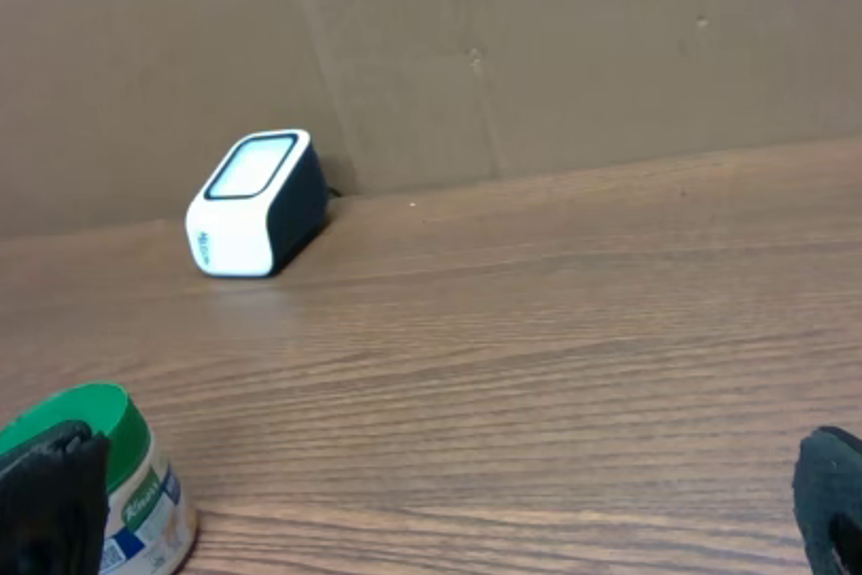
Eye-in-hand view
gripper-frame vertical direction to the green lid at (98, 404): down
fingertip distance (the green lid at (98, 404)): 11.1 in
